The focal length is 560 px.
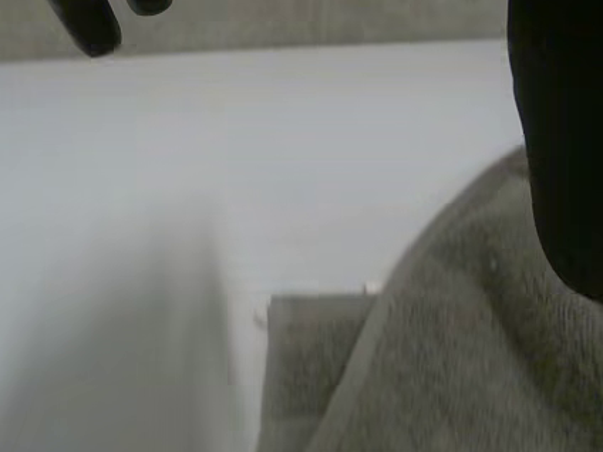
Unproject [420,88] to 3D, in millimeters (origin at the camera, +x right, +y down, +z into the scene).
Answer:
(132, -153, 607)

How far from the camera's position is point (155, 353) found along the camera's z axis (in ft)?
1.159

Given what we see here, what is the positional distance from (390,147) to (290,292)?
19.7cm

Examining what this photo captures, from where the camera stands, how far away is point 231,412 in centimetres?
32.4

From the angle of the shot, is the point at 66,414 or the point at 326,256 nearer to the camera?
the point at 66,414

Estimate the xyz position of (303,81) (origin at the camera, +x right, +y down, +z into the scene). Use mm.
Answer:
(2, -163, 621)

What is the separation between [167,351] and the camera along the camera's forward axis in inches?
13.93

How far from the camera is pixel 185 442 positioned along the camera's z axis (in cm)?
31.3

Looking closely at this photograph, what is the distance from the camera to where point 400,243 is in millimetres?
409

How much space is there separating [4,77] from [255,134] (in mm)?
296

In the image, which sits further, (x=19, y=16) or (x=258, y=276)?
(x=19, y=16)

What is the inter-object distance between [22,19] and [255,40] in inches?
10.35

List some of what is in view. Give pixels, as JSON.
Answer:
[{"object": "towel", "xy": [505, 410]}]

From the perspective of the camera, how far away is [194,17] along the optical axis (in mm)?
652

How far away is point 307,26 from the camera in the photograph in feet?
2.253

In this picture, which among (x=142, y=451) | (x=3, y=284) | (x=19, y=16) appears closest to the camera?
(x=142, y=451)

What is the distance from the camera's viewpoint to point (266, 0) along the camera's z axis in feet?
2.163
